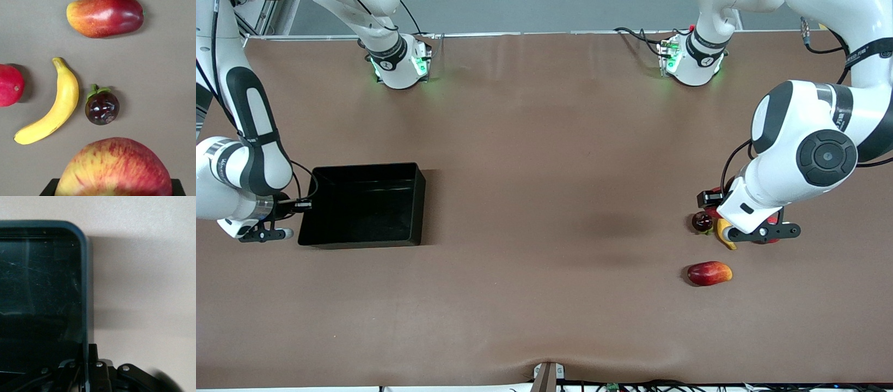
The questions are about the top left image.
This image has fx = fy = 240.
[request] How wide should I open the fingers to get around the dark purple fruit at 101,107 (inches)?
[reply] Around 2.2 inches, I'd say.
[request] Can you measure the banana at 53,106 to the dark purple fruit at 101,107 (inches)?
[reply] Around 3.9 inches.
